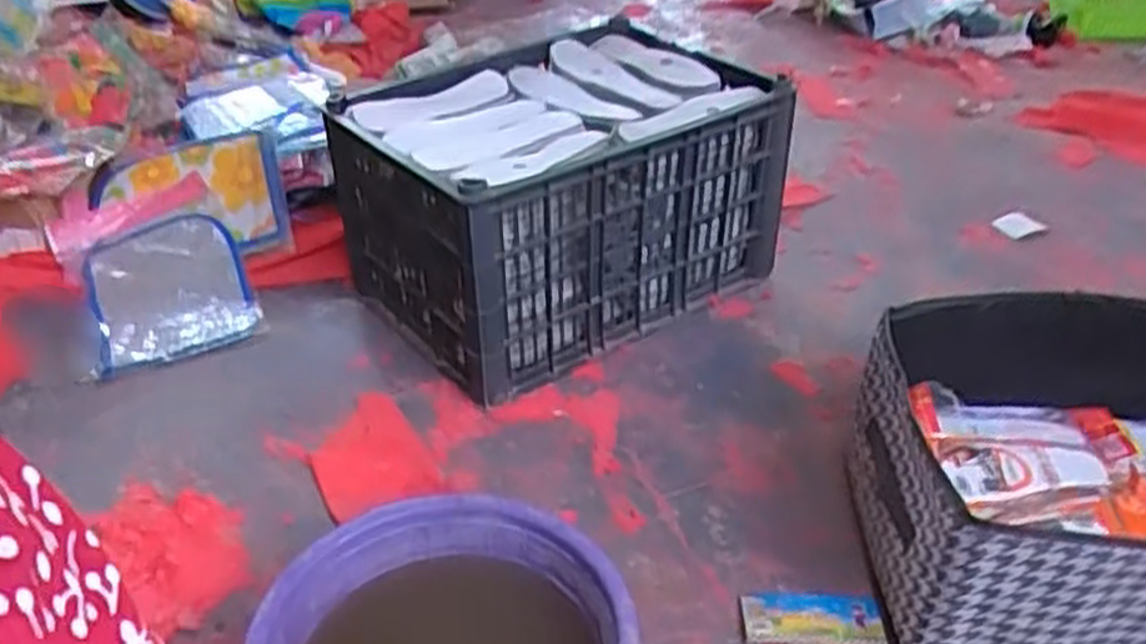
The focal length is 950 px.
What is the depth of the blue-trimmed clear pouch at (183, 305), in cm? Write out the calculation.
Opposite edges: (89, 309), (243, 265)
True size ≈ 22.2 cm
Size in the image = √((243 − 89)² + (309 − 265)²) = 160 px
Depth = focal length × true size / size in the image = 950 × 22.2 / 160 = 131.8 cm
